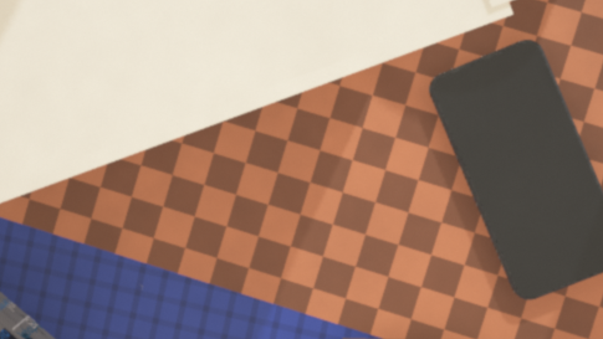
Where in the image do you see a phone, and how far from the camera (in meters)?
(527, 170), 0.557 meters

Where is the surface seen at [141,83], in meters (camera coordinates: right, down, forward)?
(-0.042, -0.022, 0.236)

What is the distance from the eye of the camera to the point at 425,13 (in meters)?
0.236

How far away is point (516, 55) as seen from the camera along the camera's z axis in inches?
21.72

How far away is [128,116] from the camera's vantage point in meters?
0.237

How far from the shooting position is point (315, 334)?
573 mm

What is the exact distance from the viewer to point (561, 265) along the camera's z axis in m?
0.562

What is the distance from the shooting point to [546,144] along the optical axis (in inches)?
21.90

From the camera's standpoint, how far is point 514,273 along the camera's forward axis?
0.562 metres

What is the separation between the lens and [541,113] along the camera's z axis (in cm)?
55.5
